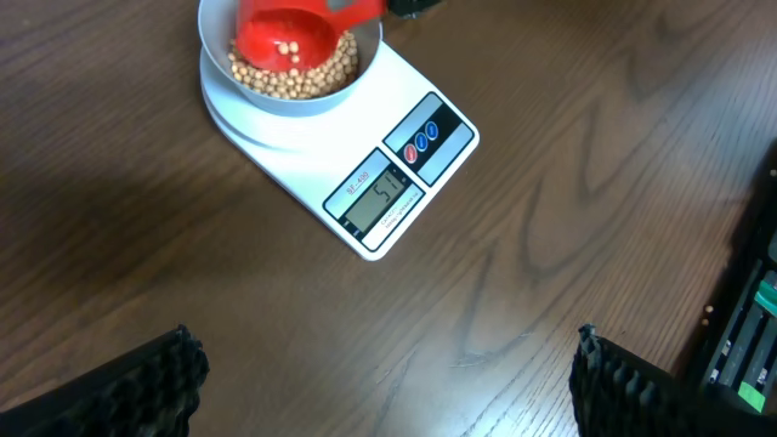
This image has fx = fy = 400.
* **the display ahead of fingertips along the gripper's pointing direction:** 224 mm
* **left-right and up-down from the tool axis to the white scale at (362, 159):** 23 mm to the left / 24 mm down
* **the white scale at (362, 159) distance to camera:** 313 mm
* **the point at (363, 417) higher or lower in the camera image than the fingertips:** lower
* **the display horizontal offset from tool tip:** 3 mm to the left
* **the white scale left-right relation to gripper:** left
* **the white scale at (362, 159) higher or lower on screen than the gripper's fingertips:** higher
